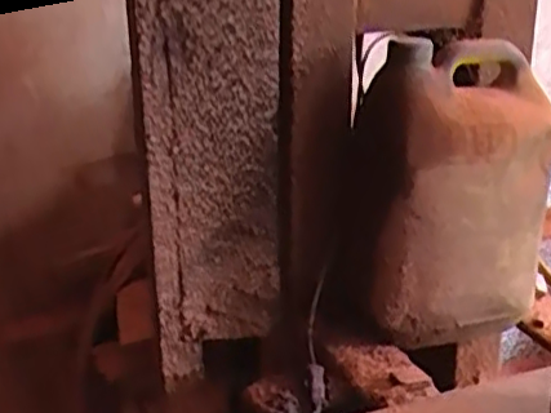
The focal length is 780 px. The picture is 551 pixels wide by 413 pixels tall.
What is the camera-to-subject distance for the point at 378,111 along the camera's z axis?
0.783 meters

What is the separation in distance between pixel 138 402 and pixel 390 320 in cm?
83.0

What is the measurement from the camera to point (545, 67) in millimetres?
1636

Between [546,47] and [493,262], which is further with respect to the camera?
[546,47]

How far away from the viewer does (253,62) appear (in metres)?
0.719

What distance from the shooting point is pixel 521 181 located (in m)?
0.724

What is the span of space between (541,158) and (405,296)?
0.599 ft

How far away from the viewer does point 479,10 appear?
2.629 feet

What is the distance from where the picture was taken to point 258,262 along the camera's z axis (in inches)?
30.62

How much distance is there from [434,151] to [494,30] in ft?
0.656

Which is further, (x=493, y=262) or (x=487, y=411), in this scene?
(x=493, y=262)

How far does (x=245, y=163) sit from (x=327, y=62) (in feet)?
0.438

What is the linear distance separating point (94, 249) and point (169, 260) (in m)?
0.646

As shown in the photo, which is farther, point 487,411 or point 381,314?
point 381,314

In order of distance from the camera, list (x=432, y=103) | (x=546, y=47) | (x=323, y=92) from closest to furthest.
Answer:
(x=432, y=103)
(x=323, y=92)
(x=546, y=47)

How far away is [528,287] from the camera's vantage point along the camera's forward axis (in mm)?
783

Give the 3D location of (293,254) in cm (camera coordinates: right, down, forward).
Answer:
(1.8, 4.9, 78.9)

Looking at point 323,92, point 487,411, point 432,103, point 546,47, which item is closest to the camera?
point 487,411

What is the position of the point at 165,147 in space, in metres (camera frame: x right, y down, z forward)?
(-0.102, -0.054, 0.729)

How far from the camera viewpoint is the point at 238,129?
73.6 cm

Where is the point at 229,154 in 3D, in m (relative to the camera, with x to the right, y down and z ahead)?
(-0.043, -0.049, 0.733)

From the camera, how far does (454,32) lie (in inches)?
31.91
